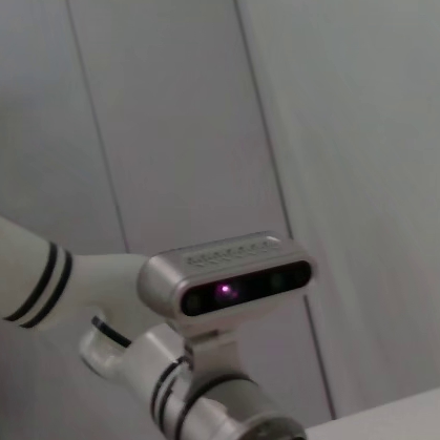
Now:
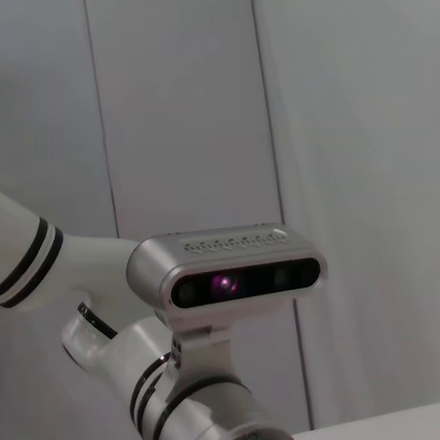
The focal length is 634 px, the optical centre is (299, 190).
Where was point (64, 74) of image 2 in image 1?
[61, 94]
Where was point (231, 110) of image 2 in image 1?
[226, 115]
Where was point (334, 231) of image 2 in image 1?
[336, 225]
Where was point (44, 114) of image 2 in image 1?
[45, 135]
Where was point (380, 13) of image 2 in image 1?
[361, 11]
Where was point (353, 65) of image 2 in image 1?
[340, 63]
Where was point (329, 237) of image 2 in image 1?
[331, 232]
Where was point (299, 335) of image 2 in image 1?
[311, 328]
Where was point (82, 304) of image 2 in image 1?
[95, 317]
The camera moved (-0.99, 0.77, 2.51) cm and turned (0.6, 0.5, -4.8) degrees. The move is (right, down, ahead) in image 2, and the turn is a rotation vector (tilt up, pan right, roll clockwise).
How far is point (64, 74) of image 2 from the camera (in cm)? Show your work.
Match in image 1: (61, 94)
Lens distortion: small
With the camera's turn undone = (61, 94) rotated by (-0.6, -0.5, 4.8) degrees = (64, 81)
Parallax in y = 81 - 74 = 7 px, too small to triangulate
Depth by eye ~ 108.4 cm
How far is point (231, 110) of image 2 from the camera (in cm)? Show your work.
Match in image 1: (226, 115)
Lens distortion: small
With the camera's turn undone = (226, 115) rotated by (-0.6, -0.5, 4.8) degrees = (227, 116)
Parallax in y = 116 - 110 = 6 px, too small to triangulate
Depth by eye ~ 117.0 cm
